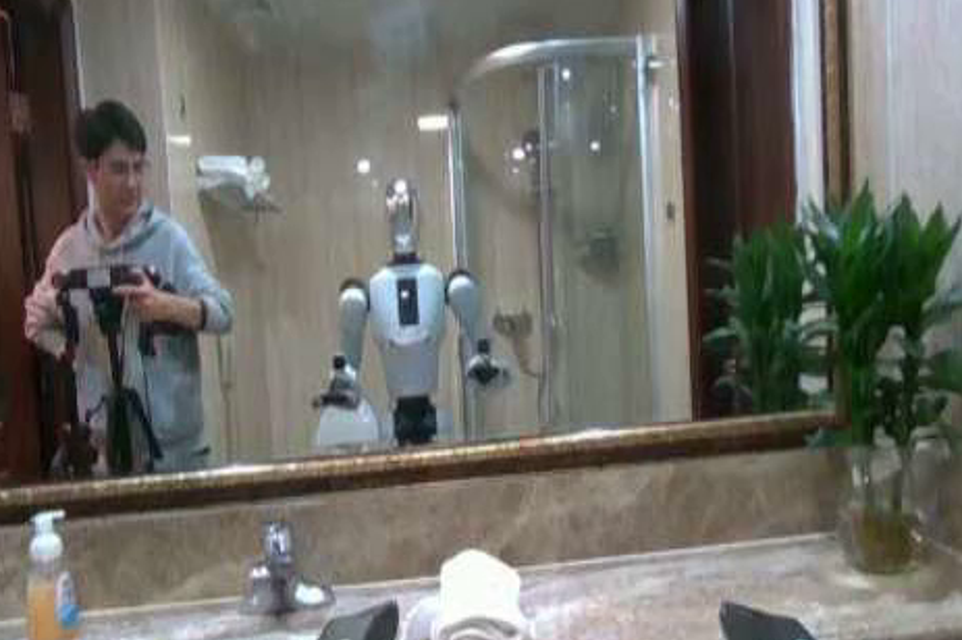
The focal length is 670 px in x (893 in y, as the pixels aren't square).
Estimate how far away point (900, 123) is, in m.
1.122
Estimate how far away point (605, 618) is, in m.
0.944
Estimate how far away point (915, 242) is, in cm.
94.7
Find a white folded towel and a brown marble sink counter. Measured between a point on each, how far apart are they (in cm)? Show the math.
White folded towel: pixel (476, 607), depth: about 84.8 cm
Brown marble sink counter: pixel (686, 616), depth: about 92.9 cm
Gap across the image: about 28.6 cm
Depth gap = 92.9 - 84.8 = 8.1 cm
Straight-line distance = sqrt(gap across the image^2 + depth gap^2) = sqrt(28.6^2 + 8.1^2) = 29.7 cm
